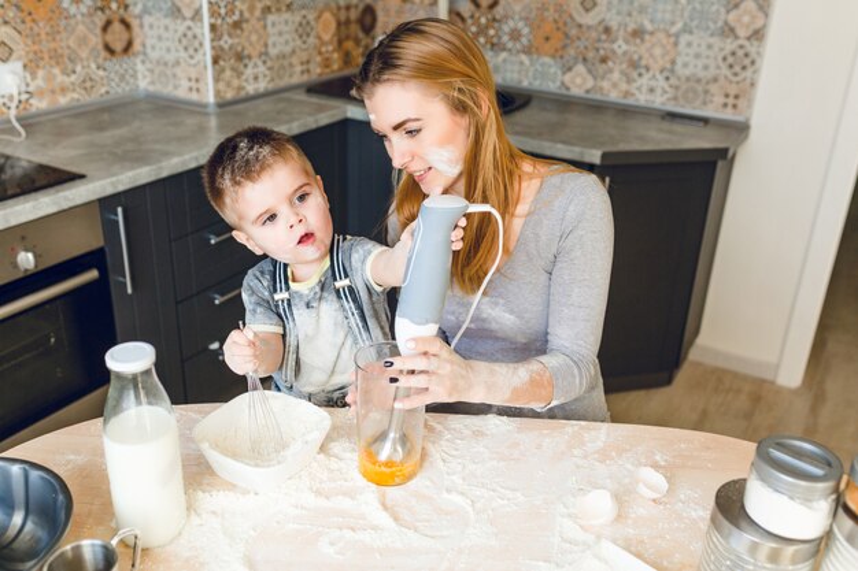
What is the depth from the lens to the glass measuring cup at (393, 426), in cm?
104.7
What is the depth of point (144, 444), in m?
0.887
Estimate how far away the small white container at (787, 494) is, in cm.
73.9
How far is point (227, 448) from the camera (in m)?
1.062
